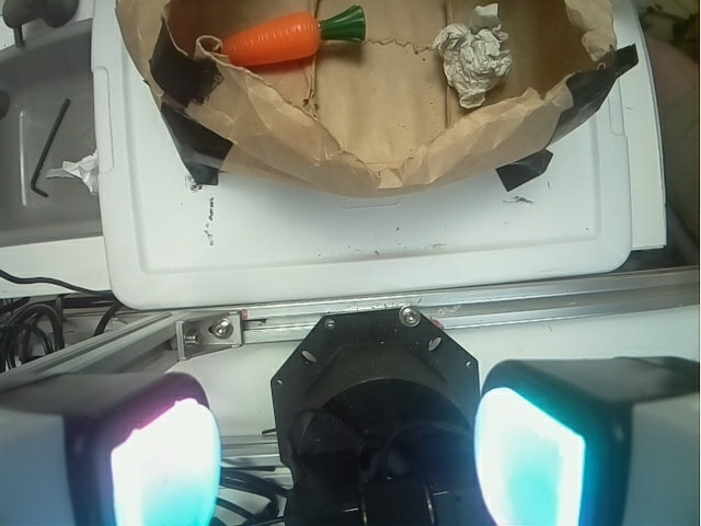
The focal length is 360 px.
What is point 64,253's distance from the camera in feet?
0.909

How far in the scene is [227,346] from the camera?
273 millimetres

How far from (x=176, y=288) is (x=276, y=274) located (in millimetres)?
77

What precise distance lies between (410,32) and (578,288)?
25.6 centimetres

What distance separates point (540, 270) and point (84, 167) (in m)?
0.378

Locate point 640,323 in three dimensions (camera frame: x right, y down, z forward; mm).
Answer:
(262, 48, 288)

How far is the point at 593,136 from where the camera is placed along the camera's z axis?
29.5 cm

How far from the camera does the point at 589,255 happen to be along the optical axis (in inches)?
11.44

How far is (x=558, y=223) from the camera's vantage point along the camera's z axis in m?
0.288

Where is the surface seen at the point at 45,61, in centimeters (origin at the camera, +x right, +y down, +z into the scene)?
(-24.7, -17.7, 27.9)

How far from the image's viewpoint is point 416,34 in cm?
29.3

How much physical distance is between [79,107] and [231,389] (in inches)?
10.30

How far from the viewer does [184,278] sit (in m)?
0.275

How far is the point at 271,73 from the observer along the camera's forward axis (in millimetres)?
275

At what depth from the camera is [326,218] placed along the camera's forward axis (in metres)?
0.281

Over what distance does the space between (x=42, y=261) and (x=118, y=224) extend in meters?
0.075

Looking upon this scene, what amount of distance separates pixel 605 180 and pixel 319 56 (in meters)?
0.260

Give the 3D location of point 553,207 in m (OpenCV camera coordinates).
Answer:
(0.181, -0.049, 0.288)
